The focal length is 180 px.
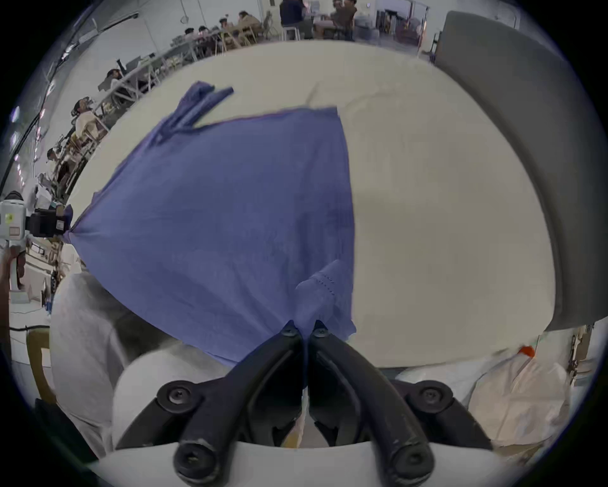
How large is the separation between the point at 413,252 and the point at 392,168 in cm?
11.9

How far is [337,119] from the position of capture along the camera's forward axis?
255 millimetres

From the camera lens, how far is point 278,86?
0.319 m

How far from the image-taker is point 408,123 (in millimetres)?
255

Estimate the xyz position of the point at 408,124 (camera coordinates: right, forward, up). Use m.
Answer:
(0.198, 0.253, 0.224)

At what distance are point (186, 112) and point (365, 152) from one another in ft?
1.505

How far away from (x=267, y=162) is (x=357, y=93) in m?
0.278

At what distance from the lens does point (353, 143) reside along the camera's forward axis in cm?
23.6

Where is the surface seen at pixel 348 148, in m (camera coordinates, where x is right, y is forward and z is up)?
(0.065, 0.234, 0.138)

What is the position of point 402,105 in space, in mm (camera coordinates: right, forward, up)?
(218, 279, 304)

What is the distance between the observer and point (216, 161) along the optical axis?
24.8cm

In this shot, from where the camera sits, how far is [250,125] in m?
0.259

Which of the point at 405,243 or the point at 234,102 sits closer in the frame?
the point at 405,243

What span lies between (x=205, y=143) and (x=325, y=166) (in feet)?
0.723

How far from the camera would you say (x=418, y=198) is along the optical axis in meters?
0.208

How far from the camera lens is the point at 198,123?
0.290 metres

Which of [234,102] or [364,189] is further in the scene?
[234,102]

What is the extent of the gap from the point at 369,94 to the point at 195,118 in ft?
1.308

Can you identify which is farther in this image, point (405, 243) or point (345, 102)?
point (345, 102)

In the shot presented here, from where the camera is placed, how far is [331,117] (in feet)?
0.845

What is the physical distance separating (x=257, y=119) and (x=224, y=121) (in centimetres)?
7.2
